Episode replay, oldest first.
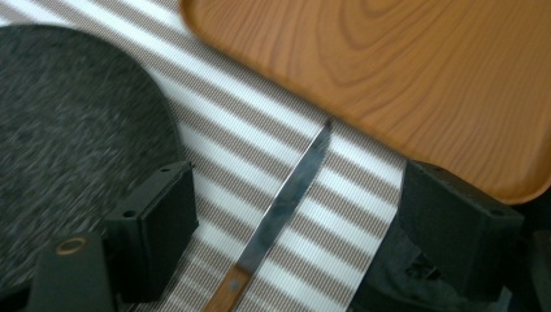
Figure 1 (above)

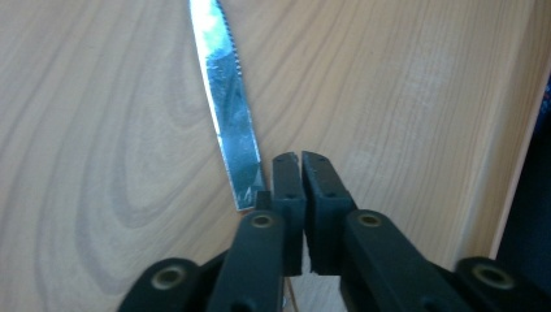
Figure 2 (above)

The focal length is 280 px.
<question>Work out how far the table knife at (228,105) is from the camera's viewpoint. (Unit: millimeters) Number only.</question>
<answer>121</answer>
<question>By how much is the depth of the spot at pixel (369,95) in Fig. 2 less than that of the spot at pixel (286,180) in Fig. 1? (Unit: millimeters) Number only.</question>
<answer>57</answer>
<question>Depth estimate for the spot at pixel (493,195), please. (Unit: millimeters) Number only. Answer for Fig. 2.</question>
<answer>131</answer>
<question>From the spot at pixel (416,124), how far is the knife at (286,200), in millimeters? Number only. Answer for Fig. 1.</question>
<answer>99</answer>
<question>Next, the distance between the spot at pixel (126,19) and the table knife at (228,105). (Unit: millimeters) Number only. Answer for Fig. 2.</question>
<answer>57</answer>
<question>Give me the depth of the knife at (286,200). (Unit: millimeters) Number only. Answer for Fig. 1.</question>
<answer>184</answer>
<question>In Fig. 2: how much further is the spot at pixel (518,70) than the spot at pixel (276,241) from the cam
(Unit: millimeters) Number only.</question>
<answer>81</answer>
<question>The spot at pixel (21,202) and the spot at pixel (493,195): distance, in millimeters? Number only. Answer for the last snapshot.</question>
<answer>203</answer>
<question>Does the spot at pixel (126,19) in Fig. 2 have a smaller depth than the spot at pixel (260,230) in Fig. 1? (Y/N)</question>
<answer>Y</answer>
